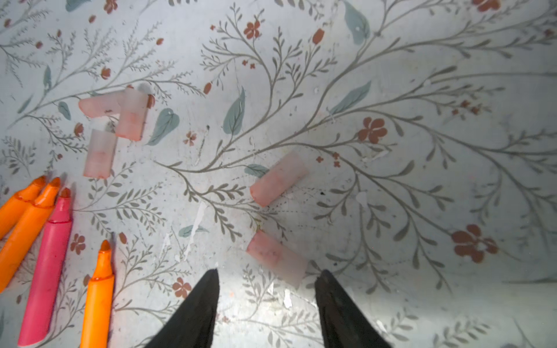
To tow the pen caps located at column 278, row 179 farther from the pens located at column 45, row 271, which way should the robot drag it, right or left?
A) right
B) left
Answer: A) right
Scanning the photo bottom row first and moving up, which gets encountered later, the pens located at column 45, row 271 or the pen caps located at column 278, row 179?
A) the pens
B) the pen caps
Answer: B) the pen caps
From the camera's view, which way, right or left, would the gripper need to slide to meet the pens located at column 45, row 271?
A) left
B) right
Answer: A) left
